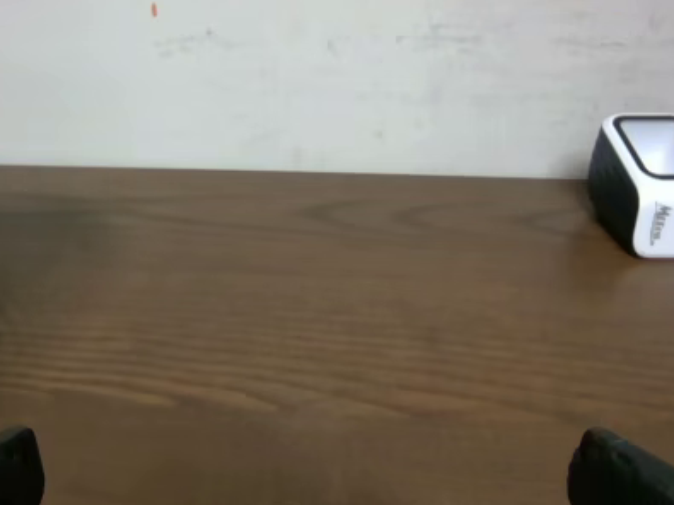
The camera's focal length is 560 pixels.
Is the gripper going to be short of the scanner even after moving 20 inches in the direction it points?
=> Nope.
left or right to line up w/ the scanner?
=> Right.
